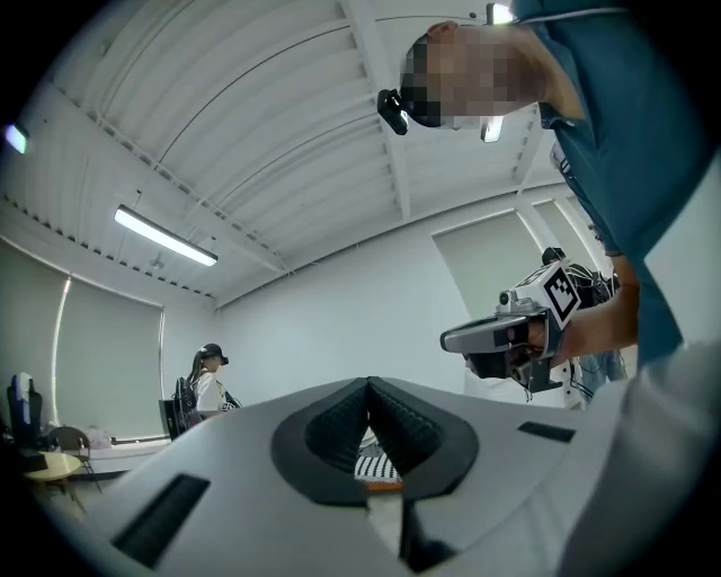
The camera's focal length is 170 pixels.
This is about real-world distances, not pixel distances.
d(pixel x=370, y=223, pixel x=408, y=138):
3.5 ft
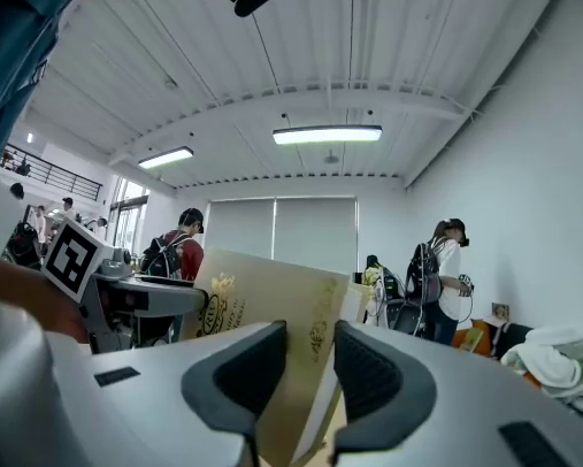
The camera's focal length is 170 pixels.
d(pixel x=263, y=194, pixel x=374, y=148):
7.3 ft
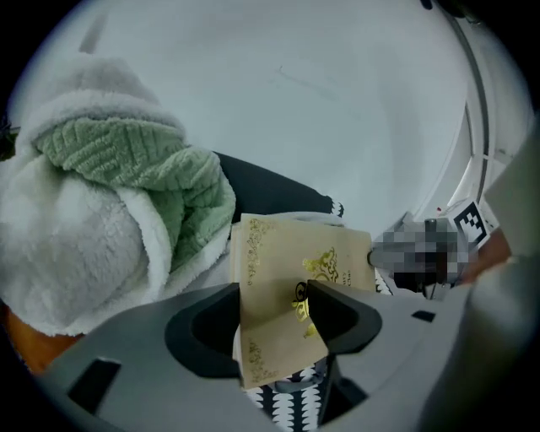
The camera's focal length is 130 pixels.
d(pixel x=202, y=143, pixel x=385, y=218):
3.0 ft
